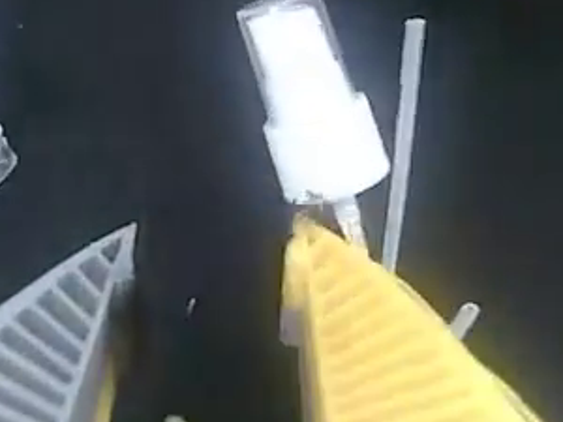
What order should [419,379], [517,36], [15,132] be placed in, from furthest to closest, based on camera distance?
[517,36], [15,132], [419,379]

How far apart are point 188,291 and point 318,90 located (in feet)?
0.20

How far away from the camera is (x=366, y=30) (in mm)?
193

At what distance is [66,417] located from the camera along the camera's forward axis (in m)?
0.10

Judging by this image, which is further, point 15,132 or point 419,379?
point 15,132

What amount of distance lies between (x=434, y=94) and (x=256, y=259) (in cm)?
5.8

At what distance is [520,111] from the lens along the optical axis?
211mm

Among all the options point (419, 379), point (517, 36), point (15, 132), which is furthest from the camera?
point (517, 36)

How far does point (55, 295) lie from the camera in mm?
116

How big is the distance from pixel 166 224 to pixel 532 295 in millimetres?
98

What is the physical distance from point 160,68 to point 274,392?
8.3cm

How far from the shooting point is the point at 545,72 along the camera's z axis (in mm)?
210

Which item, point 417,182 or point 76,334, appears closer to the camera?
point 76,334

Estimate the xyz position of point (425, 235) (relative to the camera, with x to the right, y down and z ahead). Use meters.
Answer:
(0.035, 0.006, 0.211)

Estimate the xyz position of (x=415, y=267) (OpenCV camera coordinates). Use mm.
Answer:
(33, 14, 212)

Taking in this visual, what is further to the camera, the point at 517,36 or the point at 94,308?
the point at 517,36

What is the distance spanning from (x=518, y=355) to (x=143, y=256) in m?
0.10

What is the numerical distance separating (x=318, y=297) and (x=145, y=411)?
3.74 inches

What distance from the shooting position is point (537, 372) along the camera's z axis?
231 millimetres

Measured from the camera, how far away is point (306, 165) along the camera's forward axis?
0.17 m

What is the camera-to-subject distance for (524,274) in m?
0.22

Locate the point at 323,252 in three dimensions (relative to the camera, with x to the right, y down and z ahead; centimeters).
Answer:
(0.6, 0.6, 13.0)

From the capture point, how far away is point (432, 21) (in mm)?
198
